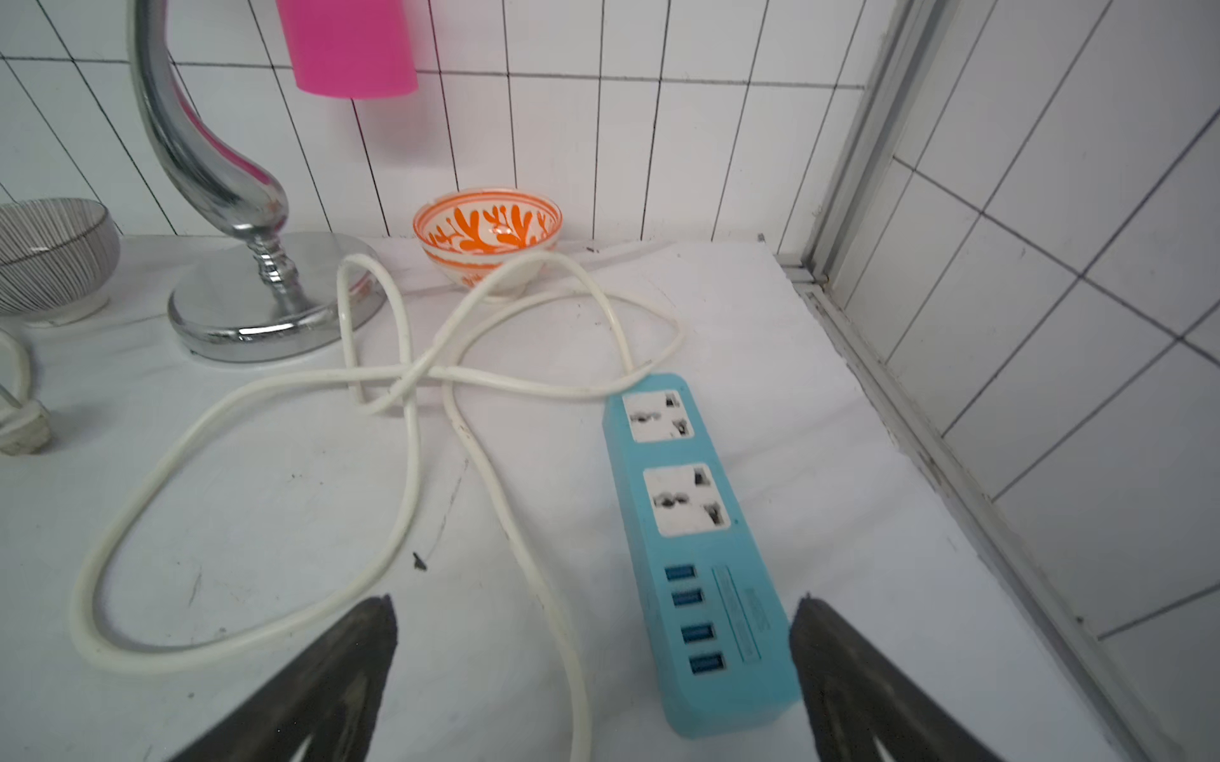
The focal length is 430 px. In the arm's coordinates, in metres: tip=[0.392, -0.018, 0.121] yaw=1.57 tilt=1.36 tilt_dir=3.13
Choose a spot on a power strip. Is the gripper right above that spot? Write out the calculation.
Power strip: at (713, 609)
Where the gripper would land: (586, 745)
Error right in the image ≈ 0.047 m
Error up in the image ≈ 0.033 m
Image right, in the arm's axes = (cos(yaw), sin(yaw)) = (cos(1.57), sin(1.57)) = (0.001, 1.000)
Image up, in the arm's axes = (-sin(yaw), cos(yaw)) = (-1.000, 0.001)
Move = error right × image right + error up × image up = 0.047 × (0.001, 1.000) + 0.033 × (-1.000, 0.001) = (-0.033, 0.047) m
Target = tip + move = (0.392, -0.018) + (-0.033, 0.047) = (0.359, 0.029) m
Distance to move = √((-0.033)² + 0.047²) = 0.057 m
Lined up (within 0.02 m)? 0.057 ≥ 0.02, so no
